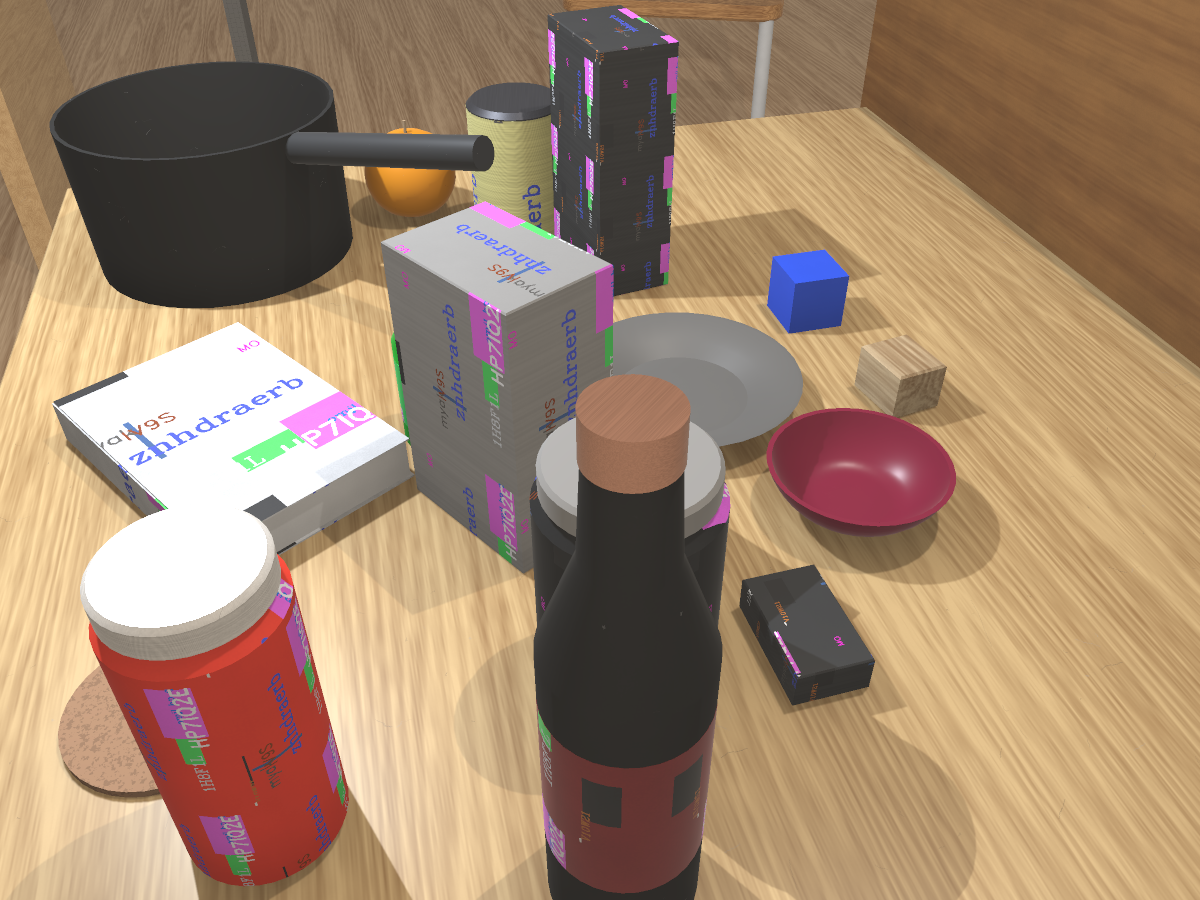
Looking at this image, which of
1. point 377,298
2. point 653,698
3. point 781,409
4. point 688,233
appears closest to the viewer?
point 653,698

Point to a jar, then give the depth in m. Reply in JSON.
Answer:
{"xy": [219, 688], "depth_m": 0.331}

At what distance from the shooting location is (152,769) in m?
0.366

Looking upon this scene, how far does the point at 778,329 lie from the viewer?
0.731m

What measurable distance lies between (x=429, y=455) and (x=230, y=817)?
234 mm

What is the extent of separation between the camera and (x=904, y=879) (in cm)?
40.9

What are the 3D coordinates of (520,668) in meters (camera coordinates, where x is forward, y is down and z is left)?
(0.493, 0.105, 0.038)

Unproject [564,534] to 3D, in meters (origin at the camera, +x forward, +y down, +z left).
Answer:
(0.402, 0.033, 0.014)

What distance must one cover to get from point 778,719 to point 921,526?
0.161 meters

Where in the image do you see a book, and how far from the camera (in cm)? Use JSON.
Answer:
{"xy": [236, 436], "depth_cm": 58.9}

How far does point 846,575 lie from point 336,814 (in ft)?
0.918

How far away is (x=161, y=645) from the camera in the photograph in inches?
12.48

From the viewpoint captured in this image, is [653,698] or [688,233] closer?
[653,698]

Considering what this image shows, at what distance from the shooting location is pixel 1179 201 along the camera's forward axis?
0.685 m

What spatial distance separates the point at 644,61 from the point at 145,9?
3.556m

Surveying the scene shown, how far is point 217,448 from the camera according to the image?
0.581 meters

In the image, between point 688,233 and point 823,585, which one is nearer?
point 823,585

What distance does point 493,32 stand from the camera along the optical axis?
3357 mm

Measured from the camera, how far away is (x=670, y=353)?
69.7 centimetres
